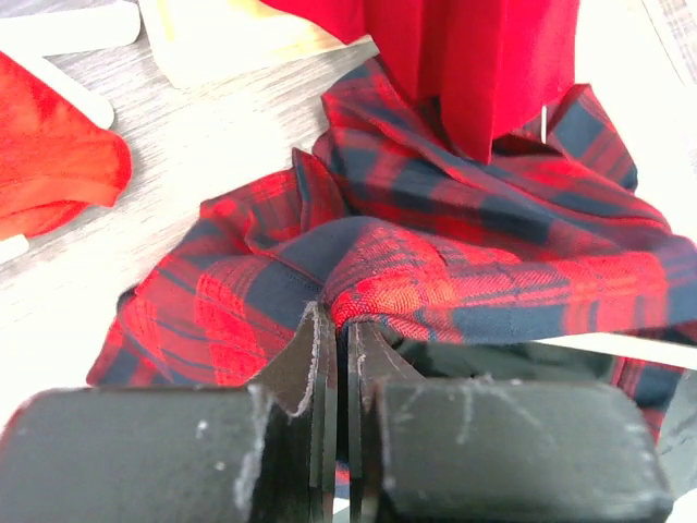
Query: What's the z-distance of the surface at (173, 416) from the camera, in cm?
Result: around 3.3 centimeters
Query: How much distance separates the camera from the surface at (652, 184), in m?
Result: around 0.443 meters
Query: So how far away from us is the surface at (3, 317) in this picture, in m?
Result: around 0.403 meters
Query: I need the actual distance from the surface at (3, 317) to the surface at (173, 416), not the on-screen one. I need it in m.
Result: around 0.488 meters
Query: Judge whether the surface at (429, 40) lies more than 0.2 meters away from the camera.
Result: yes
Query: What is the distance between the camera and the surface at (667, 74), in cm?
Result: around 45.2 centimeters
